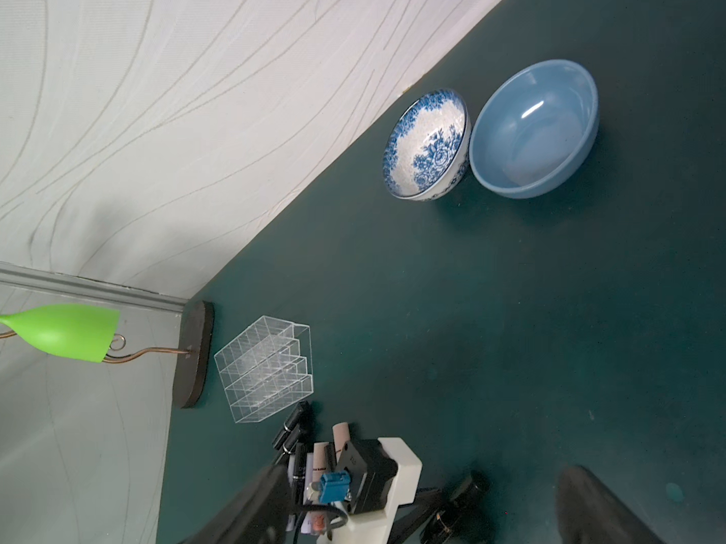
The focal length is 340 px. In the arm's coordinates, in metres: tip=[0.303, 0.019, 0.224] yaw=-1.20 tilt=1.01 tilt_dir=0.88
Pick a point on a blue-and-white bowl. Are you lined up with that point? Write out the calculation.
Blue-and-white bowl: at (427, 152)
Going straight down, the gripper lands at: (596, 455)
Offset right in the image ≈ -0.127 m
Offset up in the image ≈ 0.309 m
Image right, in the arm's axes = (cos(yaw), sin(yaw)) = (cos(-1.20), sin(-1.20)) = (0.362, -0.932)
Image up, in the arm's axes = (-sin(yaw), cos(yaw)) = (0.932, 0.362)
Move = offset right · image right + offset up · image up = -0.127 · (0.362, -0.932) + 0.309 · (0.932, 0.362) = (0.242, 0.230) m
Goal = tip + move = (0.303, 0.019) + (0.242, 0.230) = (0.545, 0.249) m
Length of the move = √(0.242² + 0.230²) = 0.334 m
Lined up (within 0.02 m)? 0.334 ≥ 0.02, so no
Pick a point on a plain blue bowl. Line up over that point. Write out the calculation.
Plain blue bowl: at (535, 128)
Going straight down, the gripper lands at: (596, 455)
Offset right in the image ≈ -0.004 m
Offset up in the image ≈ 0.279 m
Image right, in the arm's axes = (cos(yaw), sin(yaw)) = (cos(-1.20), sin(-1.20)) = (0.362, -0.932)
Image up, in the arm's axes = (-sin(yaw), cos(yaw)) = (0.932, 0.362)
Move = offset right · image right + offset up · image up = -0.004 · (0.362, -0.932) + 0.279 · (0.932, 0.362) = (0.259, 0.105) m
Goal = tip + move = (0.303, 0.019) + (0.259, 0.105) = (0.562, 0.124) m
Length of the move = √(0.259² + 0.105²) = 0.279 m
Lined up before moving (within 0.02 m)? 0.279 ≥ 0.02, so no
